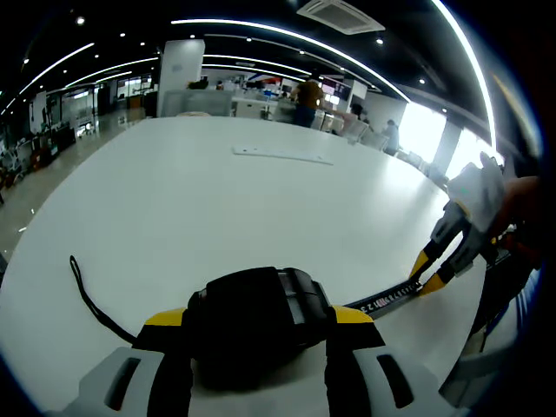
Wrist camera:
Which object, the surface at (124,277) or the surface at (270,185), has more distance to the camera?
the surface at (270,185)
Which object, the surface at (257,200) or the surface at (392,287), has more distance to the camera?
the surface at (257,200)
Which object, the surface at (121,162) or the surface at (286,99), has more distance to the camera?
the surface at (286,99)
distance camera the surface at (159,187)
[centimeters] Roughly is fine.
approx. 26 cm
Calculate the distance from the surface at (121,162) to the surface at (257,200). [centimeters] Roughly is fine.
approx. 34 cm
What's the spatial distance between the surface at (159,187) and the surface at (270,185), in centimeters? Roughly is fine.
approx. 19 cm
